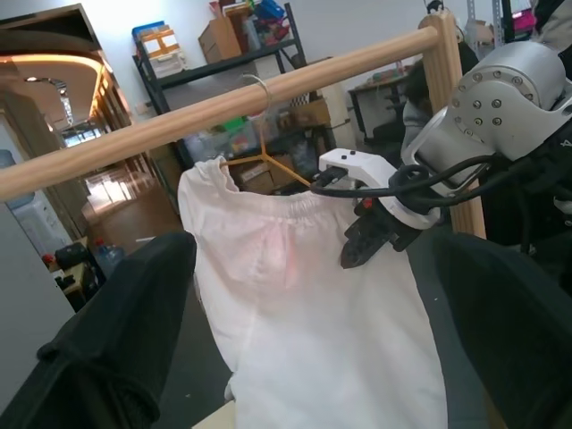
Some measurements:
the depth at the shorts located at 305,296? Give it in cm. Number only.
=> 38.8
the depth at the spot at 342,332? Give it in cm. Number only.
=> 38.1
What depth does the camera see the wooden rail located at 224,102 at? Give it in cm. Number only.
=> 40.7
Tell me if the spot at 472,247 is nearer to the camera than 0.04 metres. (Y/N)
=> N
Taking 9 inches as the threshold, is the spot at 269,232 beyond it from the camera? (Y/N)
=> Y
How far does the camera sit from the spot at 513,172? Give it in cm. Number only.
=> 24.5
